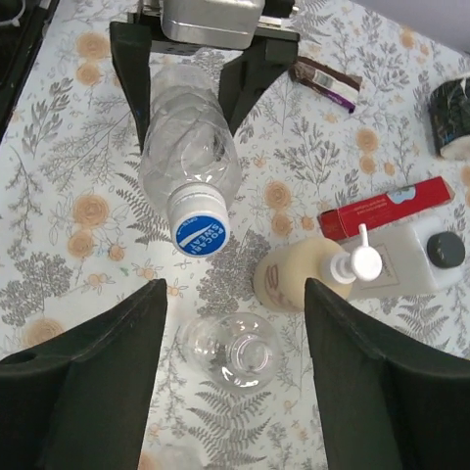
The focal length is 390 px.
Quick one: in the image, is the red box near (382,210) right of the floral cloth near (65,237) or left of it?
Answer: right
Which horizontal direction should the beige pump bottle near (319,258) be moved so that it is in the centre of the image, not off to one side?
Answer: left
Is the black lid near (446,247) too wide for a parallel gripper with a 17 millimeters stroke?
Answer: Yes
Relative to the floral cloth near (65,237), tell me if the black lid near (446,247) is right or left in the image.
Answer: right
